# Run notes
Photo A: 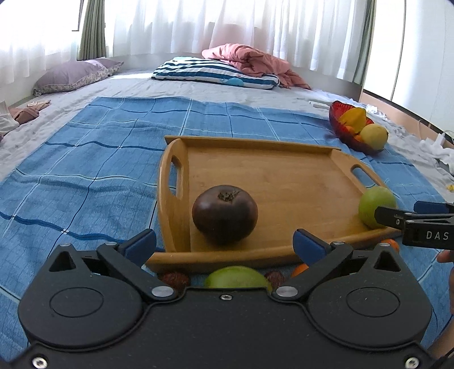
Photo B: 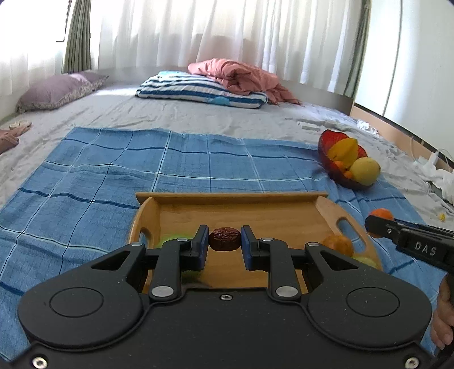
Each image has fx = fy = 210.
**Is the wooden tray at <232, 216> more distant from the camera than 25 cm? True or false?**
True

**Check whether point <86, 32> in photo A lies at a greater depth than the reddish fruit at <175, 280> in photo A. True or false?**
True

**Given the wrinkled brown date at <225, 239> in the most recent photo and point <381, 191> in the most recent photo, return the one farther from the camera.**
That's point <381, 191> in the most recent photo.

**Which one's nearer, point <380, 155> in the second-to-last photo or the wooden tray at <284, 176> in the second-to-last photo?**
The wooden tray at <284, 176> in the second-to-last photo.

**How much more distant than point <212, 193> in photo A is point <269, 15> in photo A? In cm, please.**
Roughly 106.6 cm farther from the camera.

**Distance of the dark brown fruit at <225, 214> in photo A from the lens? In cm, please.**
The dark brown fruit at <225, 214> in photo A sits about 18.8 cm away.

